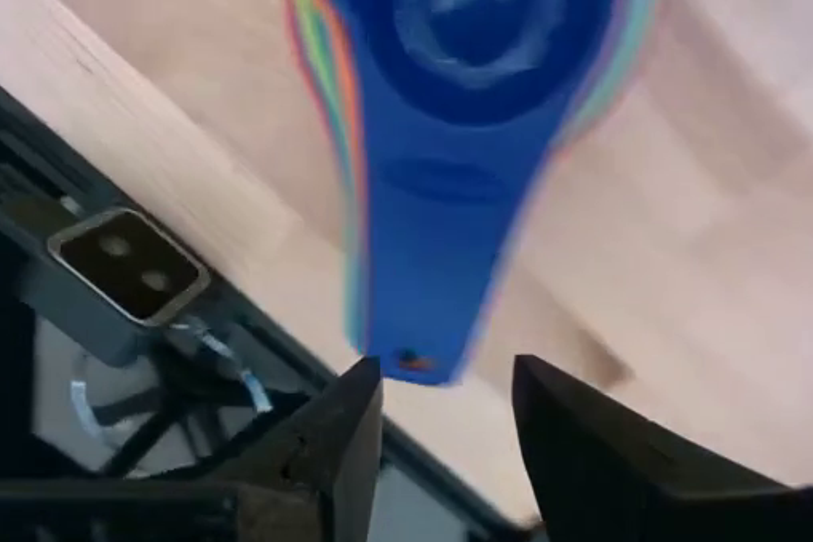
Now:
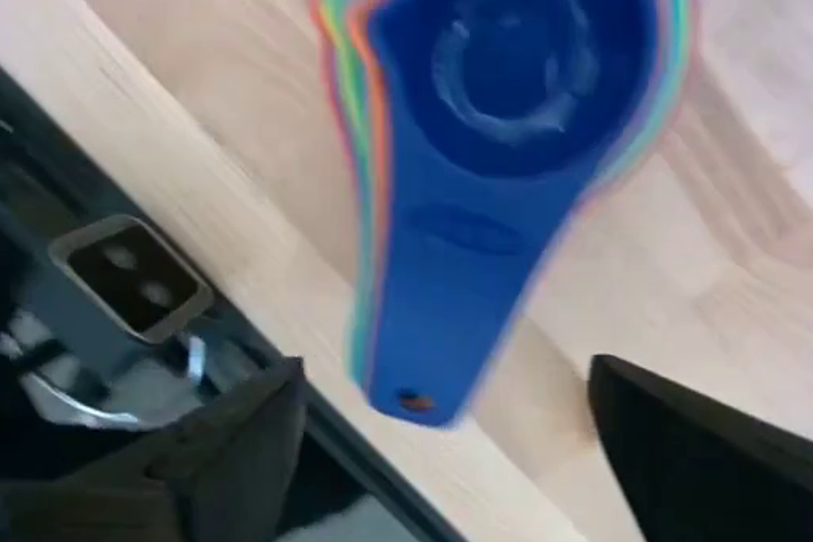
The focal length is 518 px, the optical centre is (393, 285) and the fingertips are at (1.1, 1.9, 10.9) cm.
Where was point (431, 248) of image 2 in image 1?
[410, 203]
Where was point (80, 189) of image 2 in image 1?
[73, 185]
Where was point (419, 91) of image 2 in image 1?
[383, 42]
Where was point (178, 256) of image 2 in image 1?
[176, 244]
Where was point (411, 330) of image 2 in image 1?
[403, 288]
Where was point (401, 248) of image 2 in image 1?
[382, 206]
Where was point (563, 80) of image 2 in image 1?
[527, 16]
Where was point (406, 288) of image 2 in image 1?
[392, 246]
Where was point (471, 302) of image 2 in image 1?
[457, 254]
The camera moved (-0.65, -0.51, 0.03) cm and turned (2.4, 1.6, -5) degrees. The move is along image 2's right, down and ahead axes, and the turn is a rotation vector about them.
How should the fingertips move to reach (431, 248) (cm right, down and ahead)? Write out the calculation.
Match in image 1: (410, 203)
Lens distortion: small
With the camera's turn undone = (410, 203) rotated by (-2.4, -1.6, 5) degrees = (402, 226)
Parallax in x = 402 - 431 = -29 px
Pixels from centre = 402 - 393 = 9 px
Depth = (focal length * move right - pixels from centre * move ahead) / parallax = (518 * (-0.65) - 9 * 0.03) / (-29) = (-336.7 - 0.27) / (-29) = -336.97 / (-29) = 11.6 cm
Right of the camera = (x - centre x) * depth / focal length = (431 - 393) * 11.6 / 518 = 0.9 cm
Down from the camera = (y - centre y) * depth / focal length = (248 - 285) * 11.6 / 518 = -0.8 cm
Offset = (right, down, depth) - fingertips = (0.9, -0.8, 11.6) - (1.1, 1.9, 10.9) = (-0.2, -2.7, 0.7) cm
If I closed now, would that point be between the fingertips? no
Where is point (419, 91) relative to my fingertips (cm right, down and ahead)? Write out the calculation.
Match in image 1: (383, 42)
Lens distortion: small
With the camera's turn undone = (383, 42) rotated by (-2.4, -1.6, 5) degrees = (389, 67)
Parallax in x = 389 - 419 = -30 px
Pixels from centre = 389 - 393 = -4 px
Depth = (focal length * move right - pixels from centre * move ahead) / parallax = (518 * (-0.65) - (-4) * 0.03) / (-30) = (-336.7 - (-0.12)) / (-30) = -336.58 / (-30) = 11.2 cm
Right of the camera = (x - centre x) * depth / focal length = (419 - 393) * 11.2 / 518 = 0.6 cm
Down from the camera = (y - centre y) * depth / focal length = (91 - 285) * 11.2 / 518 = -4.2 cm
Offset = (right, down, depth) - fingertips = (0.6, -4.2, 11.2) - (1.1, 1.9, 10.9) = (-0.5, -6.1, 0.3) cm
If I closed now, would that point be between the fingertips? no
